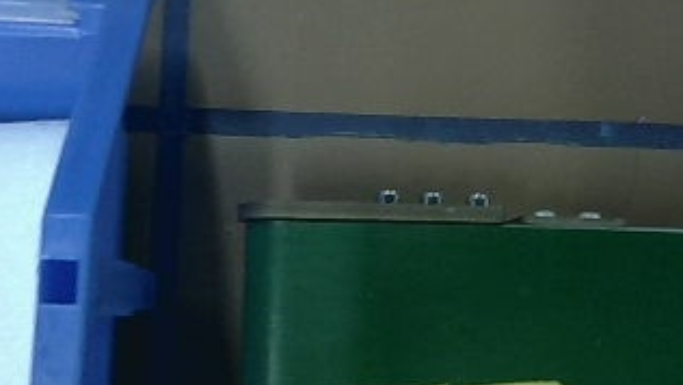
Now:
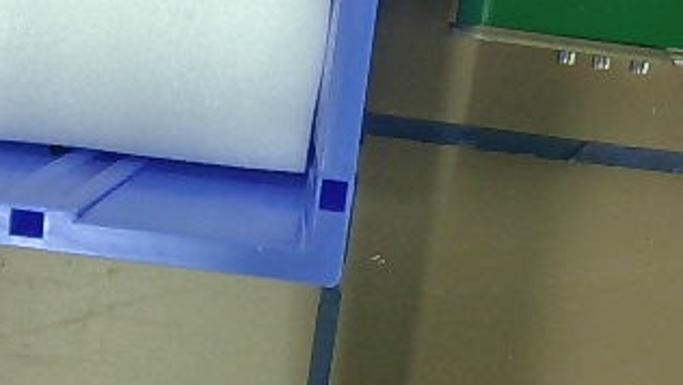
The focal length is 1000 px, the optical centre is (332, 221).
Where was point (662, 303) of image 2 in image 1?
out of view
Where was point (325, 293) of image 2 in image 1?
out of view
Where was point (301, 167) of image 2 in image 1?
out of view
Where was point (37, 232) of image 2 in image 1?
out of view
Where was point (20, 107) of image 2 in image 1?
out of view
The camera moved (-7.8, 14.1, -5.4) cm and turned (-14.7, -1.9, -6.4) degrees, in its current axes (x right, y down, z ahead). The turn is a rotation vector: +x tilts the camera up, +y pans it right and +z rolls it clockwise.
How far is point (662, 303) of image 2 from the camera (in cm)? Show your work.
Same point in image 1: out of view, so can't triangulate
Depth ≈ 47.1 cm
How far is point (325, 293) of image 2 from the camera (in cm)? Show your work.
Same point in image 1: out of view, so can't triangulate
Depth ≈ 46.9 cm
